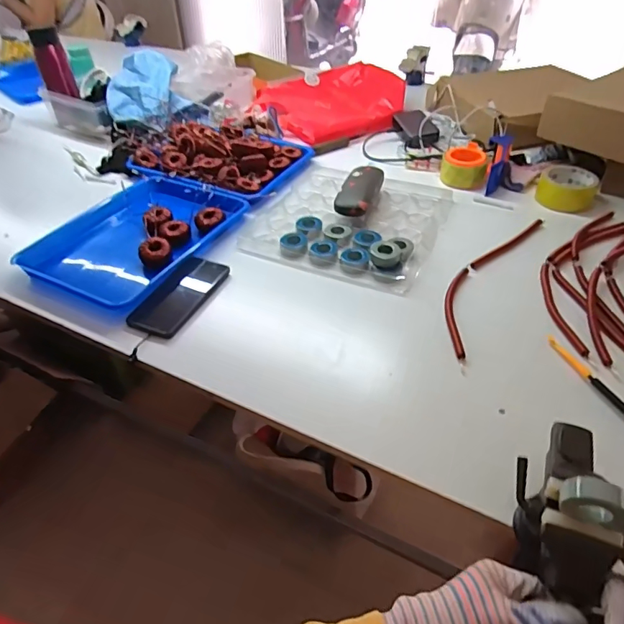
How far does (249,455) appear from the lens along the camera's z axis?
87.6 cm

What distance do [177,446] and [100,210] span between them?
2.569 feet

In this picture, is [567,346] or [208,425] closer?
[567,346]

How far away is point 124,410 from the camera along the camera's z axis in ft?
4.45

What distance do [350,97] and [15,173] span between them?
1128 mm

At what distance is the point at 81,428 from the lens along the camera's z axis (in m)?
1.36

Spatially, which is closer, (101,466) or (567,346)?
(567,346)

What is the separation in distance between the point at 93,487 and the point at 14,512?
0.704 ft

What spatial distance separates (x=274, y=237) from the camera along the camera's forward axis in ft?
2.66

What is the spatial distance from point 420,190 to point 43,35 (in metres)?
0.96

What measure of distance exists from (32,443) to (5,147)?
2.976 feet

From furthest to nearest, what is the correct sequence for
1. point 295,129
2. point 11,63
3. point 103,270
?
point 11,63 > point 295,129 > point 103,270

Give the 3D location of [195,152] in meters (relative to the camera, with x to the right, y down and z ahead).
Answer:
(-0.233, -0.318, 0.945)

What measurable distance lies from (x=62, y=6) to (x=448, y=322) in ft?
8.40

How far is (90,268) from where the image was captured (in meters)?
0.78

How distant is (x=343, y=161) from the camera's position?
3.322 feet

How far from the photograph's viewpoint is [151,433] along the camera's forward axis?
1.40 meters

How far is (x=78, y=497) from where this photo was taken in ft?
4.61

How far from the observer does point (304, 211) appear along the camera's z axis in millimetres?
863

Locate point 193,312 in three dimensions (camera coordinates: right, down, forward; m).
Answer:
(-0.169, 0.001, 0.672)

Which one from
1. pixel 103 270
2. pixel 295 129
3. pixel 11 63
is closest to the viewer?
pixel 103 270

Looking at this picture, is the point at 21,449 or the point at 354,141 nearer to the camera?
the point at 354,141

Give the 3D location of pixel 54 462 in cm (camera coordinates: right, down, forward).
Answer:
(-73.6, 43.0, 135.0)
